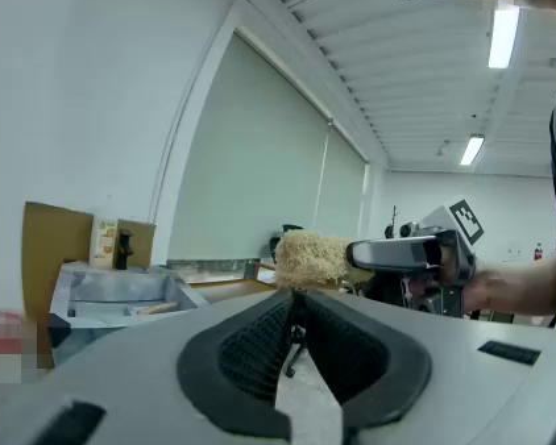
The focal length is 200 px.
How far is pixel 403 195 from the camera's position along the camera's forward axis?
12.495 feet

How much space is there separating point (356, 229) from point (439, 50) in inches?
123.82

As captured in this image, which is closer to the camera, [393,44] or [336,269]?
[336,269]

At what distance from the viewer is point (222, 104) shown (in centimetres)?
131.8

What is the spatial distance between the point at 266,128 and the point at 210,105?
601mm

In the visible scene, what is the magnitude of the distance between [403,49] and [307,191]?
6.300ft

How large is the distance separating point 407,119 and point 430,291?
3.369 metres

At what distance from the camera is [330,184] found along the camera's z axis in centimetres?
271.7

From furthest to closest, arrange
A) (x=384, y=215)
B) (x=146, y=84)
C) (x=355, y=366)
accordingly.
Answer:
(x=384, y=215), (x=146, y=84), (x=355, y=366)

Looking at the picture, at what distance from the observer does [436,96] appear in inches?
69.98

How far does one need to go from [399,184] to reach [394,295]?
15.162 feet

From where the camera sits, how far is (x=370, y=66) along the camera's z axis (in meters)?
1.705

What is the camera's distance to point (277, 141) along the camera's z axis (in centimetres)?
183.0

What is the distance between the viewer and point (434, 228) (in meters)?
0.203

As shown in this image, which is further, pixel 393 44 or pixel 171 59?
pixel 393 44

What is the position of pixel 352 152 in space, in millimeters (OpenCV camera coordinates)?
(1356, -1272, 3300)

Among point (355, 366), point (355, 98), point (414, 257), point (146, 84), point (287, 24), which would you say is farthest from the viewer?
point (355, 98)

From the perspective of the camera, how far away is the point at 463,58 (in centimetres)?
108.5

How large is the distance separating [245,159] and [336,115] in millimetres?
1755

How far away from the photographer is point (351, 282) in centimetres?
18.0

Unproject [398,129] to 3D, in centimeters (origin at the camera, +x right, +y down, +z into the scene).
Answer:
(208.6, -157.1, 281.9)

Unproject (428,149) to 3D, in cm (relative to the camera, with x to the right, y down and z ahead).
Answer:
(295.8, -136.3, 307.7)

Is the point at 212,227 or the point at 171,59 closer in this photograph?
the point at 171,59
